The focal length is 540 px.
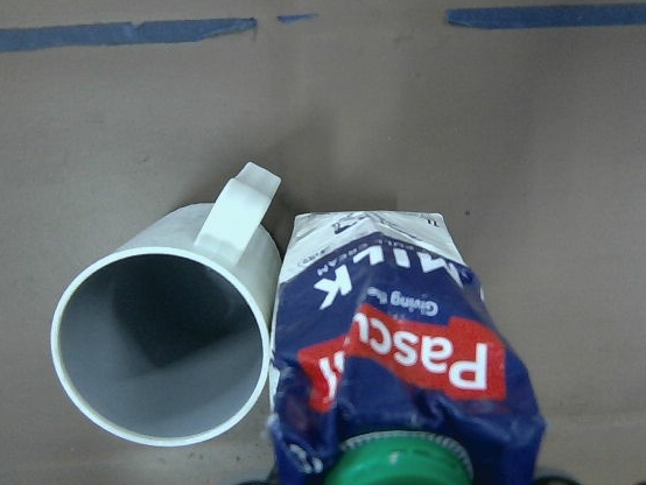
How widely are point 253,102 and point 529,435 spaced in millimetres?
205

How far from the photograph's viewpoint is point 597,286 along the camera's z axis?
0.30 metres

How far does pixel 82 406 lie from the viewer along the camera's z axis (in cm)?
19.9

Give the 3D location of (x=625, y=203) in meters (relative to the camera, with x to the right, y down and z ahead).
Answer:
(0.165, -0.021, 0.290)

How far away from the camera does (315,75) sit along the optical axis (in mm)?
266

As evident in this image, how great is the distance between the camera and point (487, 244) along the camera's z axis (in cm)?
29.5

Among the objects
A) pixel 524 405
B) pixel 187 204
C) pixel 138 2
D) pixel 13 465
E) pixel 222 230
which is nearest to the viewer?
pixel 524 405

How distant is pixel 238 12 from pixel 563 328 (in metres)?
0.25

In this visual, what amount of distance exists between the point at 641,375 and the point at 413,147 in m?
0.20

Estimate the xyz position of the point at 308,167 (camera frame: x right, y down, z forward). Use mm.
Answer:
(-7, -39, 280)

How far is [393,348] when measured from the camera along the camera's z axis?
13.0cm

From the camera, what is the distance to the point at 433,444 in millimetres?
114

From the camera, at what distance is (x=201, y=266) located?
29.2 cm

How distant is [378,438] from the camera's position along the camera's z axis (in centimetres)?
11.4

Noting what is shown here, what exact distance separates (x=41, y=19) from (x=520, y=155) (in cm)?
24.2

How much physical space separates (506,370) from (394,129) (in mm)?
173

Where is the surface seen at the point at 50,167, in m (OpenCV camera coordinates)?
(-0.136, -0.038, 0.277)

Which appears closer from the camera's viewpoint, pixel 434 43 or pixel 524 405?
pixel 524 405

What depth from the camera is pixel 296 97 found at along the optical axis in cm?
26.9

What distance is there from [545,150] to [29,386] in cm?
31.4

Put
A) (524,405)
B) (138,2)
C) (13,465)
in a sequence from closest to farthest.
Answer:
1. (524,405)
2. (138,2)
3. (13,465)
